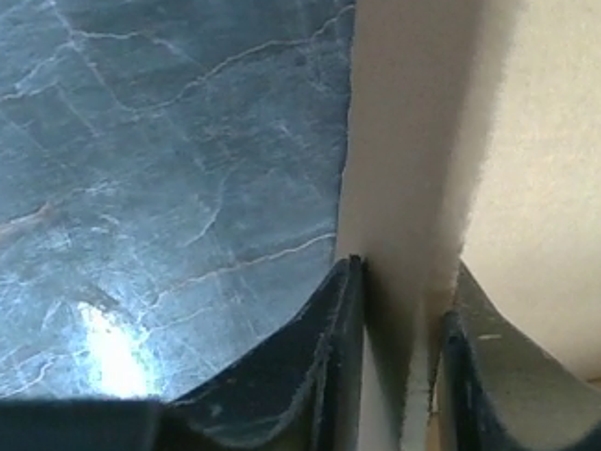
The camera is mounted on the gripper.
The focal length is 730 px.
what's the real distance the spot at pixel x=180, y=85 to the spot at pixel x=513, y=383 9.0cm
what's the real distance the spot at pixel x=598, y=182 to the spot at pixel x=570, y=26 4.7cm
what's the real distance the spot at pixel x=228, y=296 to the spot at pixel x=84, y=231 3.7cm
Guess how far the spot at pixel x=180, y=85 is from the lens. 14.4cm
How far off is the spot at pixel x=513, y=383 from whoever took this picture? 8.2cm
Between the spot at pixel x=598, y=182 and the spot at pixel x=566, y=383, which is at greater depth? the spot at pixel x=598, y=182
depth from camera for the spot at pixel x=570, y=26 15.3cm
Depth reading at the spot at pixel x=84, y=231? 15.9cm
